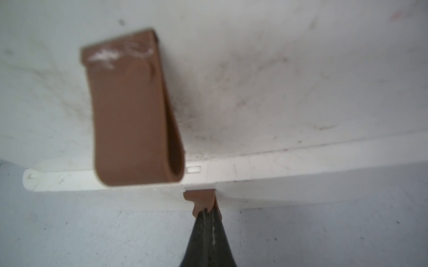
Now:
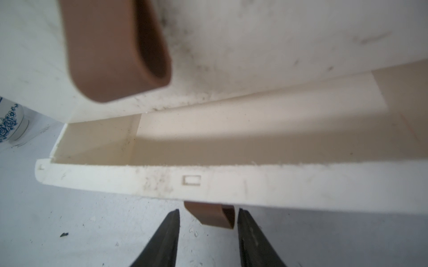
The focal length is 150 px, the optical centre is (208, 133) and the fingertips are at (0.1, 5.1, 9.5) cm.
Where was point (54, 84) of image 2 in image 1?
[44, 141]
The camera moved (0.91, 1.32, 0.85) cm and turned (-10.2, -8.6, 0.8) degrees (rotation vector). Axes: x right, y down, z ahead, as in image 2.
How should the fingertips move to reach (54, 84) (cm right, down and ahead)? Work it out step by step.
In image 1: (44, 141)
Lens distortion: small, but non-square pixels can throw off triangulation
Depth ≈ 8.7 cm
Right of the camera ≈ -9.0 cm
Down from the camera ≈ -2.7 cm
Offset = (right, down, depth) - fingertips = (-9.0, -2.7, 8.7) - (0.1, 5.1, 9.5) = (-9.1, -7.8, -0.8) cm
Between the fingers? no
